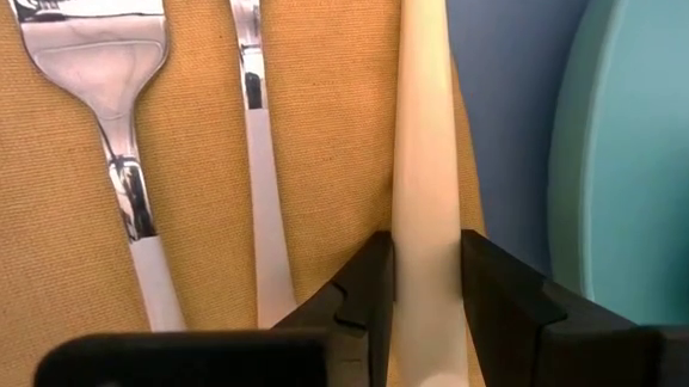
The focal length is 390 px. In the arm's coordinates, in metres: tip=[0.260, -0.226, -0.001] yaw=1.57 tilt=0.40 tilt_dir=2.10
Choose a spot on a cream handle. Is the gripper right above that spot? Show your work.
Cream handle: at (431, 333)
Where the gripper would land: (421, 243)
Offset right in the image ≈ -0.004 m
Offset up in the image ≈ -0.018 m
Image right, in the arm's axes = (cos(yaw), sin(yaw)) = (cos(1.57), sin(1.57)) = (0.001, 1.000)
Image up, in the arm's axes = (-sin(yaw), cos(yaw)) = (-1.000, 0.001)
Move = offset right · image right + offset up · image up = -0.004 · (0.001, 1.000) + (-0.018) · (-1.000, 0.001) = (0.018, -0.004) m
New position = tip + move = (0.260, -0.226) + (0.018, -0.004) = (0.278, -0.230) m
Distance to move = √(0.018² + (-0.004)²) = 0.018 m
Lined up (within 0.02 m)? 0.018 < 0.02, so yes
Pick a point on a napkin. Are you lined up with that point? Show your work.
Napkin: at (69, 295)
Where the gripper would land: (421, 243)
Offset right in the image ≈ -0.084 m
Offset up in the image ≈ -0.003 m
Image right, in the arm's axes = (cos(yaw), sin(yaw)) = (cos(1.57), sin(1.57)) = (0.001, 1.000)
Image up, in the arm's axes = (-sin(yaw), cos(yaw)) = (-1.000, 0.001)
Move = offset right · image right + offset up · image up = -0.084 · (0.001, 1.000) + (-0.003) · (-1.000, 0.001) = (0.003, -0.084) m
New position = tip + move = (0.260, -0.226) + (0.003, -0.084) = (0.263, -0.310) m
Distance to move = √(0.003² + (-0.084)²) = 0.084 m
Lined up (within 0.02 m)? 0.084 ≥ 0.02, so no
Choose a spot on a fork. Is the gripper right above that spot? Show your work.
Fork: at (91, 22)
Where the gripper would land: (421, 243)
Offset right in the image ≈ -0.076 m
Offset up in the image ≈ 0.057 m
Image right, in the arm's axes = (cos(yaw), sin(yaw)) = (cos(1.57), sin(1.57)) = (0.001, 1.000)
Image up, in the arm's axes = (-sin(yaw), cos(yaw)) = (-1.000, 0.001)
Move = offset right · image right + offset up · image up = -0.076 · (0.001, 1.000) + 0.057 · (-1.000, 0.001) = (-0.057, -0.076) m
New position = tip + move = (0.260, -0.226) + (-0.057, -0.076) = (0.203, -0.302) m
Distance to move = √((-0.057)² + (-0.076)²) = 0.095 m
Lined up (within 0.02 m)? 0.095 ≥ 0.02, so no
